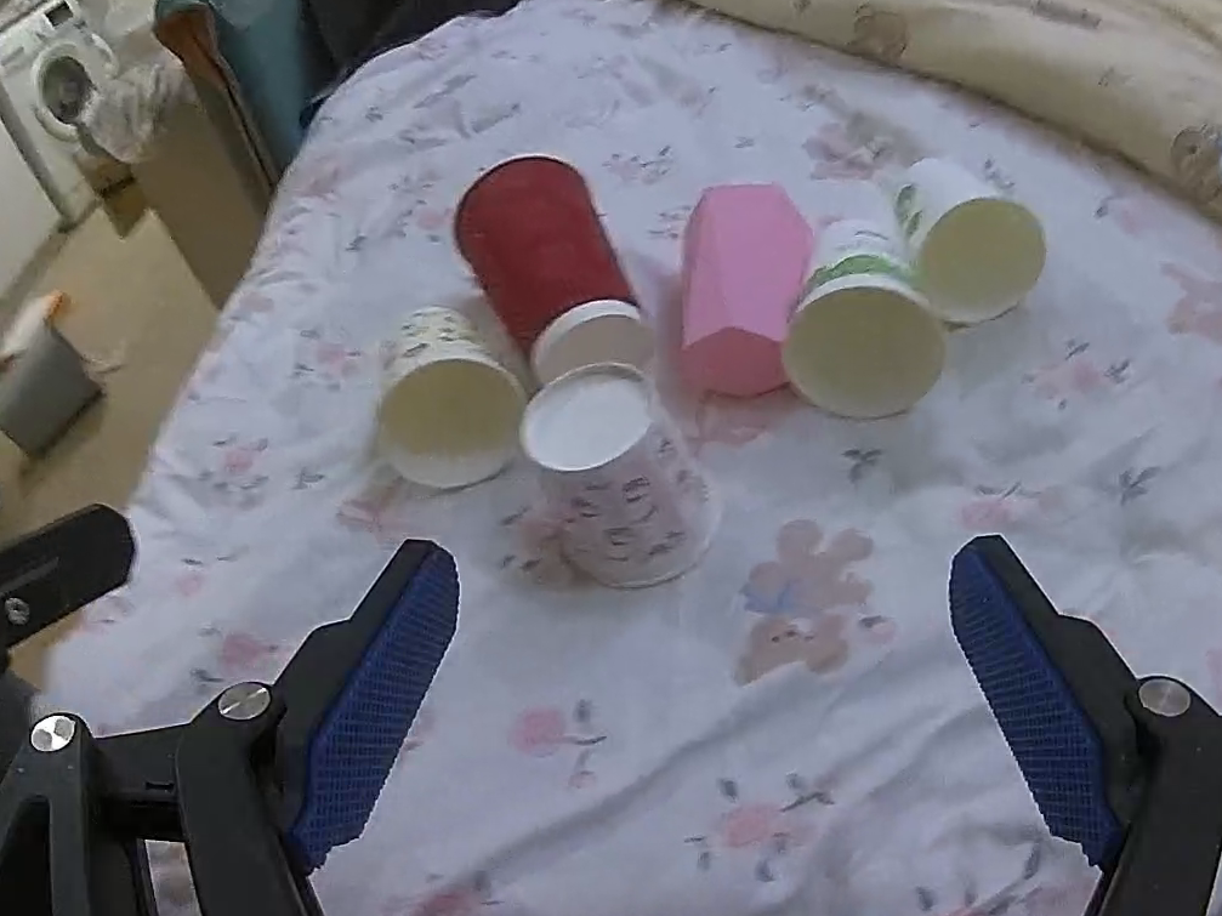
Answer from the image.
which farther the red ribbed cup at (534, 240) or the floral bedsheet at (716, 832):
the red ribbed cup
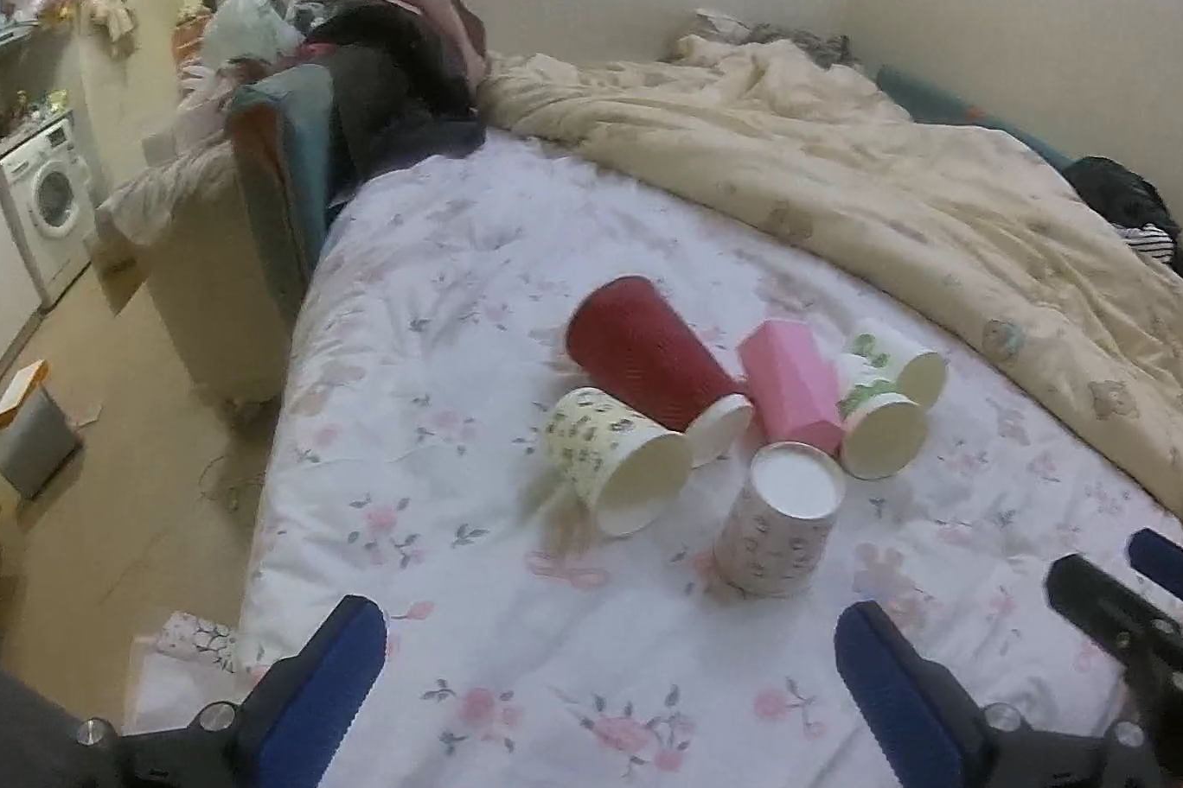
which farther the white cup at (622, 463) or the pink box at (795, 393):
the pink box
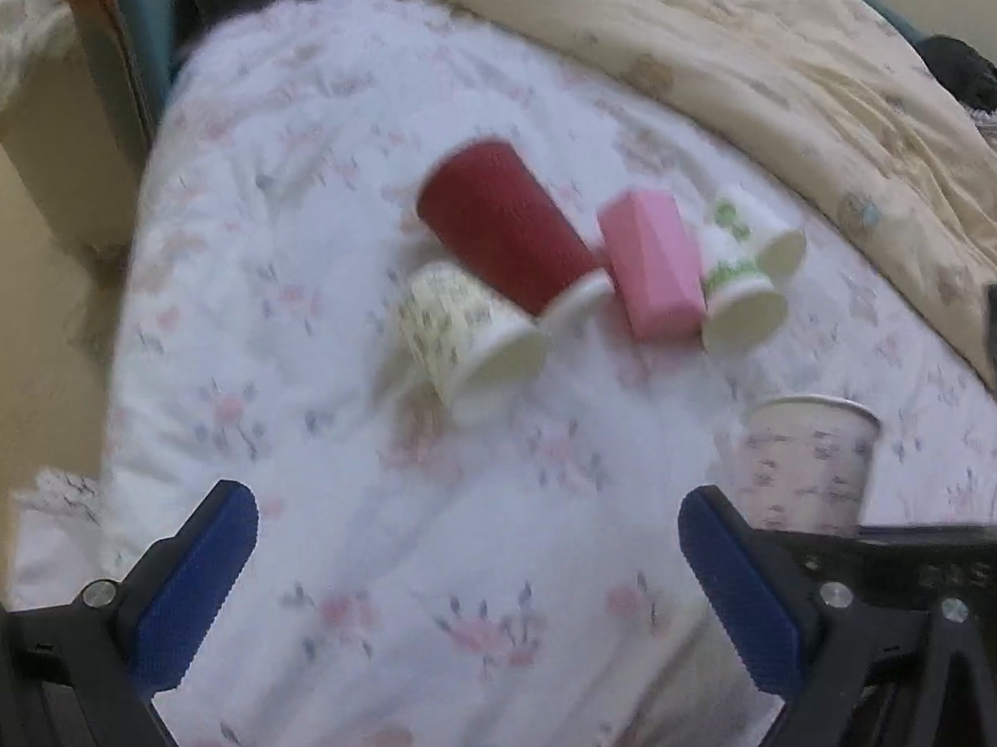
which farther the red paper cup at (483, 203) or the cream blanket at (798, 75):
the cream blanket
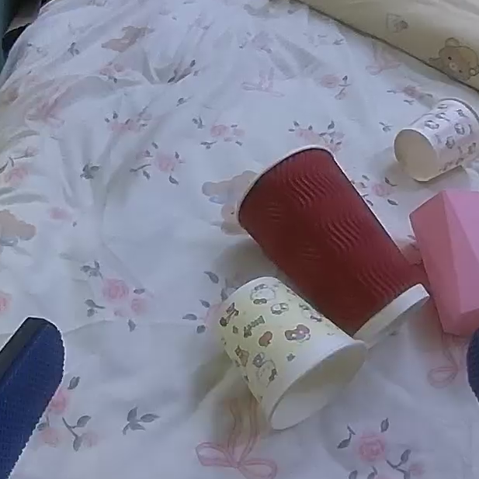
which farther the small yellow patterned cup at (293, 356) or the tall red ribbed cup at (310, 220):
the tall red ribbed cup
